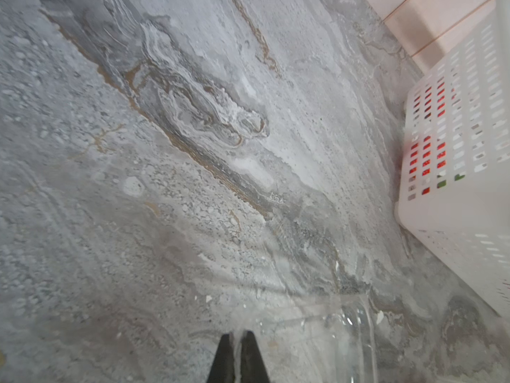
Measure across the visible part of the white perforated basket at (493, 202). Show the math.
Real size ≈ 29.6 cm
Edge pixels: (491, 13), (491, 306)
Apparent size = 306 − 13 = 293 px
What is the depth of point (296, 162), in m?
0.193
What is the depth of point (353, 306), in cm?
19.1
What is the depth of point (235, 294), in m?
0.143
